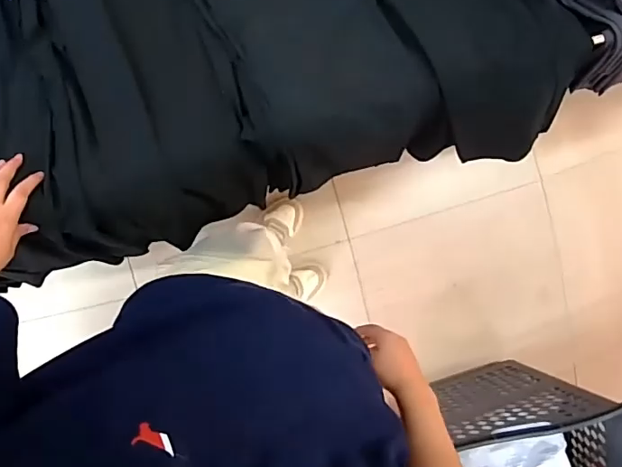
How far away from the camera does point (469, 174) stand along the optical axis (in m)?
1.51

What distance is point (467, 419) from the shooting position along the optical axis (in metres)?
1.18

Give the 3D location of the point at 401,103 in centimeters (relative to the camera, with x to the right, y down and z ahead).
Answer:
(11.0, -15.2, 64.3)

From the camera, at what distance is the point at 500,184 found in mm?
1524

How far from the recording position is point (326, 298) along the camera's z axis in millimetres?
1491

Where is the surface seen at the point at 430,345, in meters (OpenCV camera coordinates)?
(0.357, 0.332, 1.597)

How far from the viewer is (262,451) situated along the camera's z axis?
0.30 m

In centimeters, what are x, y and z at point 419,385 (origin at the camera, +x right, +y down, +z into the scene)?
(13.8, 18.8, 66.5)

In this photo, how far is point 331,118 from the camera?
624mm

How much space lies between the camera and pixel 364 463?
345mm

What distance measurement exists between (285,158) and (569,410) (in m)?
0.86

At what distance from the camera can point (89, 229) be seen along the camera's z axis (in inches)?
25.58

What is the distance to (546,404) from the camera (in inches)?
44.13
